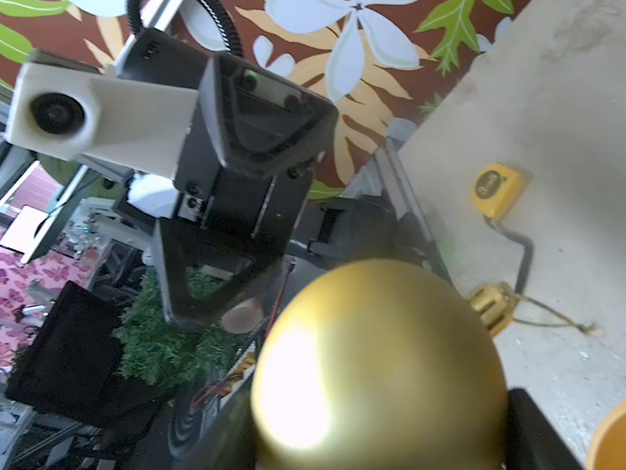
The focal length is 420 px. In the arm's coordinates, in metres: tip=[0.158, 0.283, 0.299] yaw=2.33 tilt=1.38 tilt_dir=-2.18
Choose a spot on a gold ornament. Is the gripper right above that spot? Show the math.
Gold ornament: at (377, 395)
Spot straight below the gripper: (375, 417)
Error right in the picture ≈ 0.015 m
Error up in the picture ≈ -0.005 m, ignoring height (the point only appears above the landing spot because of the viewpoint)
Picture right, in the arm's axes = (cos(yaw), sin(yaw)) = (cos(2.33), sin(2.33)) = (-0.688, 0.725)
Picture up, in the arm's axes = (-sin(yaw), cos(yaw)) = (-0.725, -0.688)
Move = error right × picture right + error up × picture up = 0.015 × (-0.688, 0.725) + (-0.005) × (-0.725, -0.688) = (-0.007, 0.014) m
Goal = tip + move = (0.158, 0.283) + (-0.007, 0.014) = (0.151, 0.297) m
Distance to move = √((-0.007)² + 0.014²) = 0.016 m
Lined up (within 0.02 m)? 0.016 < 0.02, so yes
